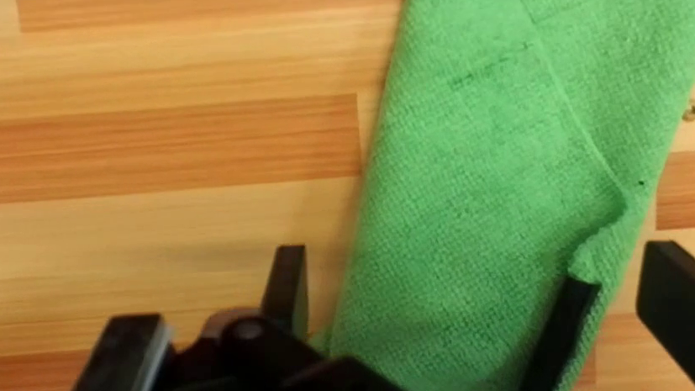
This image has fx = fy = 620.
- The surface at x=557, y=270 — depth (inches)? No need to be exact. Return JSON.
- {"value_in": 9}
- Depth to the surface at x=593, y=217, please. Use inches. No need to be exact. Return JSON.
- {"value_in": 9}
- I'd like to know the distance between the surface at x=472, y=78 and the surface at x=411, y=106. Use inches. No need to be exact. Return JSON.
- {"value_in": 1}
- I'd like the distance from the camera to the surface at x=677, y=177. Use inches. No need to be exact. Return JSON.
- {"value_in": 9}
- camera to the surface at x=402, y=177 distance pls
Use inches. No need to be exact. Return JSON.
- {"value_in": 9}
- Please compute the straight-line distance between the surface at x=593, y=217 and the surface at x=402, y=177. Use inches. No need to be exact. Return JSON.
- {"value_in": 3}
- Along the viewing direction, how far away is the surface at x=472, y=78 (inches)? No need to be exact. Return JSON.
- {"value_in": 9}
